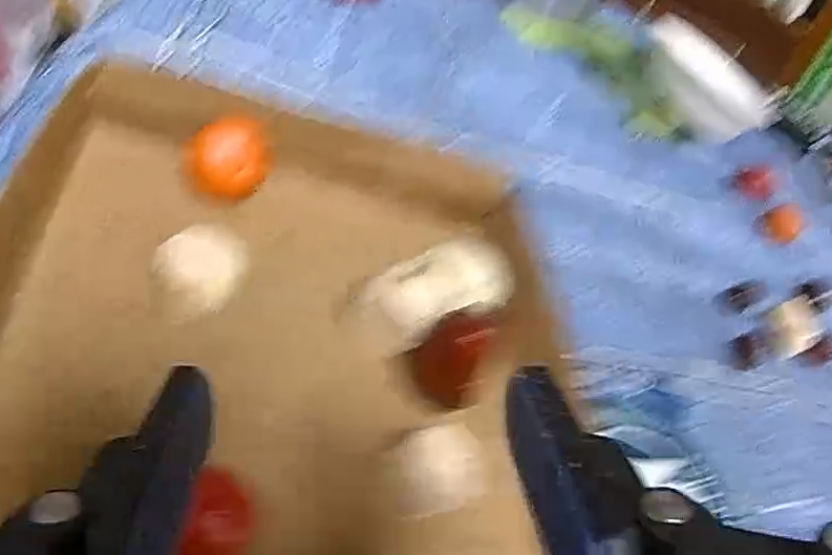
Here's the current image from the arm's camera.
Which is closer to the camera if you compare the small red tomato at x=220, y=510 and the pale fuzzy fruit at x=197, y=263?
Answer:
Should be the small red tomato.
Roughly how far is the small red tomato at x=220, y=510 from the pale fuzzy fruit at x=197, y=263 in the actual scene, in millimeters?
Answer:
~92 millimeters
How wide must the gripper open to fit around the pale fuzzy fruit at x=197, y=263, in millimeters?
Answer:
Somewhere near 36 millimeters.
